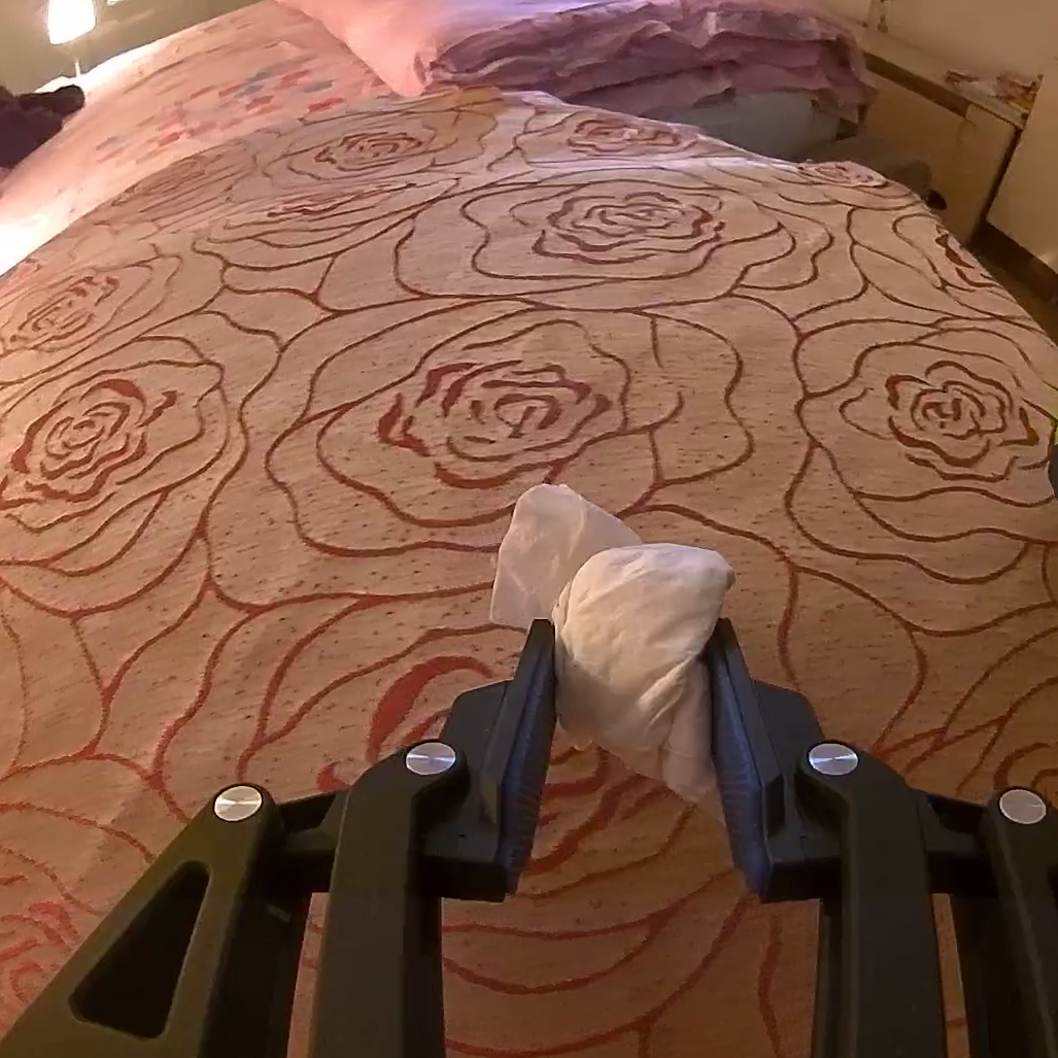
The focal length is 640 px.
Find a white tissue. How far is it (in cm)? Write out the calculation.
Pixel: (634, 612)
Edge pixels: (579, 741), (665, 543)
Span in the image = sqrt((665 - 579)^2 + (741 - 543)^2) = 216 px
Real span ≈ 4.0 cm
Distance = focal length * real span / span in the image = 640 * 4.0 / 216 = 11.9 cm
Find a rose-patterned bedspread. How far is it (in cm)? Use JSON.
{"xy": [164, 529], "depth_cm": 14.4}
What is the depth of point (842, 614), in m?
0.153
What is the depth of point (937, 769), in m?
0.129
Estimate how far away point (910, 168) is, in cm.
107.5
